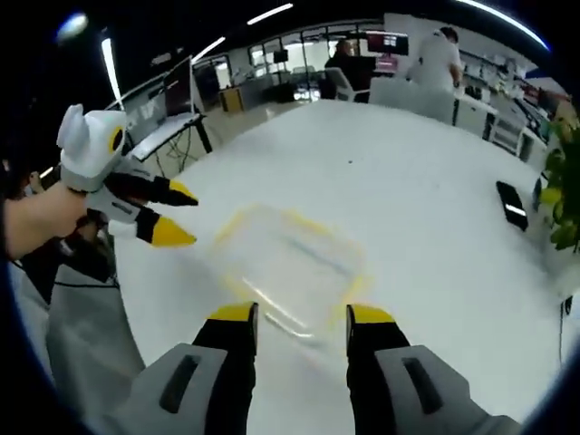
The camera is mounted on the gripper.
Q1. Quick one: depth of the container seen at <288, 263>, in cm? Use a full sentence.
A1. Seen from the camera, the container seen at <288, 263> lies at a depth of 27 centimeters.

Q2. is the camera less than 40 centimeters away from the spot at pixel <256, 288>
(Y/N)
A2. Y

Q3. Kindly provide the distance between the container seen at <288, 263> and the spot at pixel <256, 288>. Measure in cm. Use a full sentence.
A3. Taking depth into account, the container seen at <288, 263> and the spot at pixel <256, 288> are 6 centimeters apart.

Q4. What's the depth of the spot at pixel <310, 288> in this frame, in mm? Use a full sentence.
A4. The spot at pixel <310, 288> appears at a camera distance of 239 millimeters.

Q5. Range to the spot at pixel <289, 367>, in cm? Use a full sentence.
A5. The estimated depth of the spot at pixel <289, 367> from the camera is 17 centimeters.

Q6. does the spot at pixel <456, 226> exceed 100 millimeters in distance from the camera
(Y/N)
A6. Y

